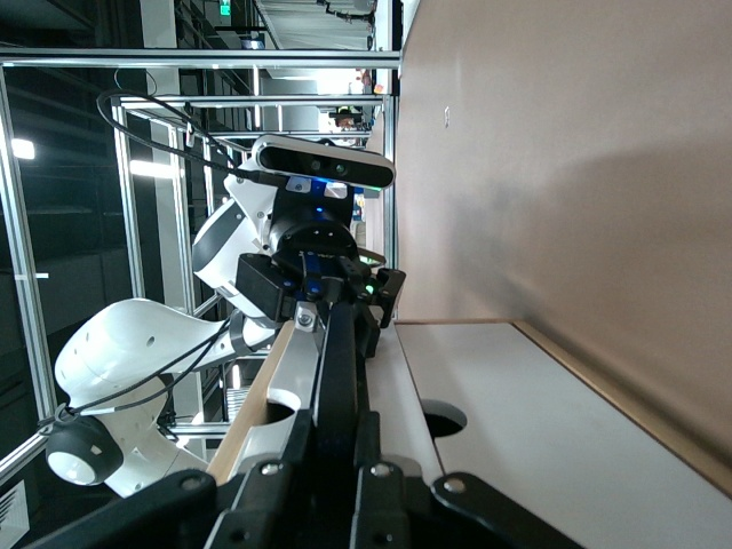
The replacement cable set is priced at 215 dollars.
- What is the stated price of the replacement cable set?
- The replacement cable set is priced at 215 dollars.
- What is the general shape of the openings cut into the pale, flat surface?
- The openings are rounded.
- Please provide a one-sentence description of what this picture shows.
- The picture shows a white robotic arm with black equipment and a camera-like bar at its end, beside a pale surface with rounded openings and a metal frame in an indoor space.
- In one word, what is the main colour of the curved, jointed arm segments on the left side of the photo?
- White
- From the camera, how far is the spot near x=335, y=365?
- 6.8in
